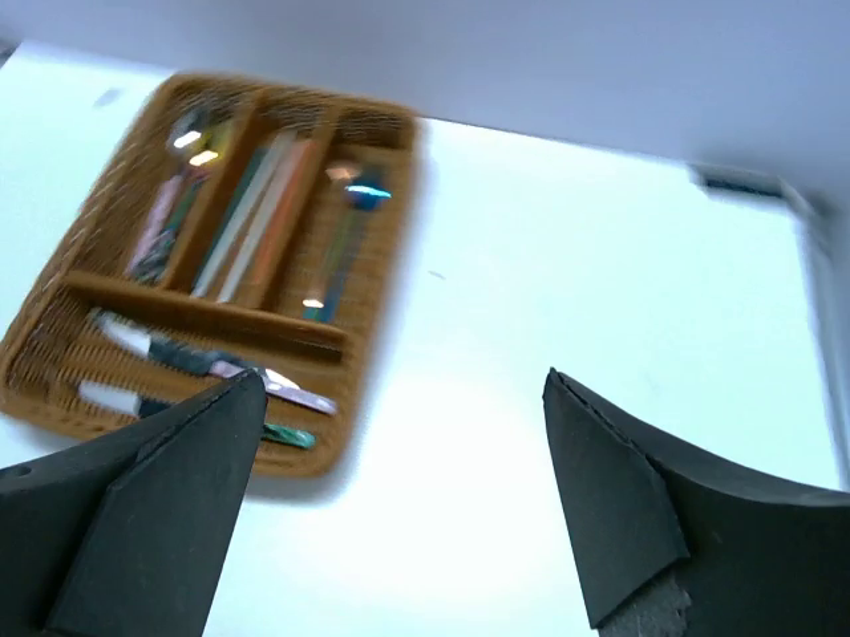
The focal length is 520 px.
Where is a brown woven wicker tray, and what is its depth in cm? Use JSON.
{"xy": [55, 351], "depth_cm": 46.2}
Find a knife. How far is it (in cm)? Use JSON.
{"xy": [122, 401], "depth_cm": 46.3}
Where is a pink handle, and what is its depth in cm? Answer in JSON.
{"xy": [169, 189], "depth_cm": 56.3}
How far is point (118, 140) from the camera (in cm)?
62.1
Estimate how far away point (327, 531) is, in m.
0.424
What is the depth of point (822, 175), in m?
0.608
